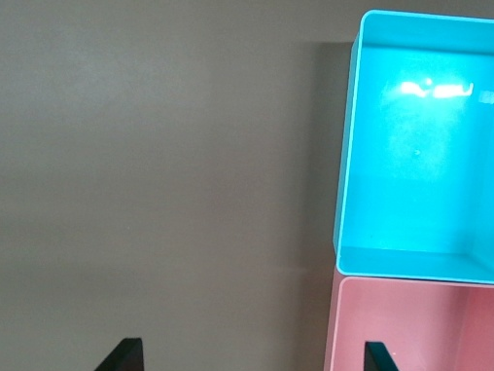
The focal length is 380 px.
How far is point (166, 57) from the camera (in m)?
0.530
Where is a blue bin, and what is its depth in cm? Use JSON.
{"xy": [450, 93], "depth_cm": 54.4}
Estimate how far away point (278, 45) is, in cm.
52.9
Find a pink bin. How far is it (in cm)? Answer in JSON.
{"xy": [444, 331], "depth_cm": 61.0}
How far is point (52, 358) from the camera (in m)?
0.613
